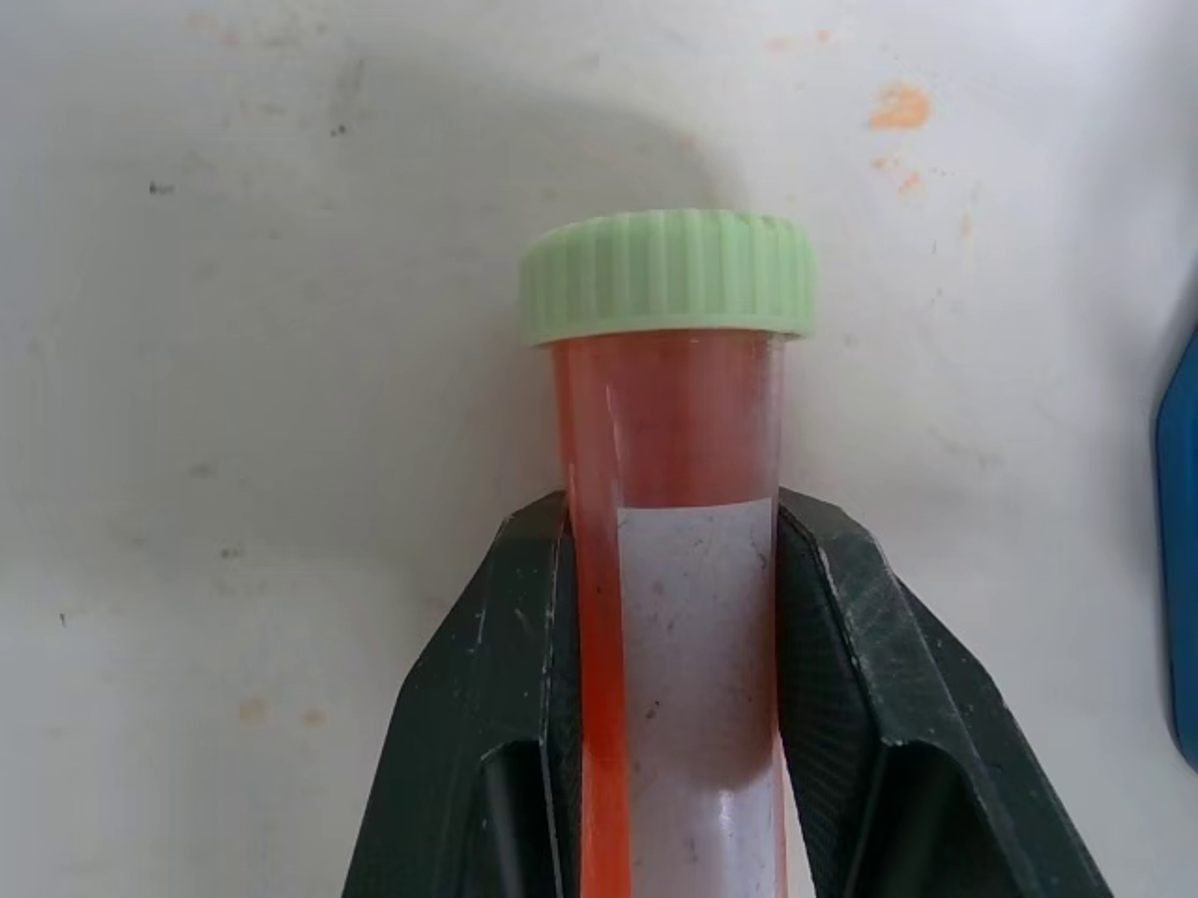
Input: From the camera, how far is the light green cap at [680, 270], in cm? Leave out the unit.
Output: 7.3
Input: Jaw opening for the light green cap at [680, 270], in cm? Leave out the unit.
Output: 1.1
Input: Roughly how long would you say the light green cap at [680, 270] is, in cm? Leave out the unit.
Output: 3.2
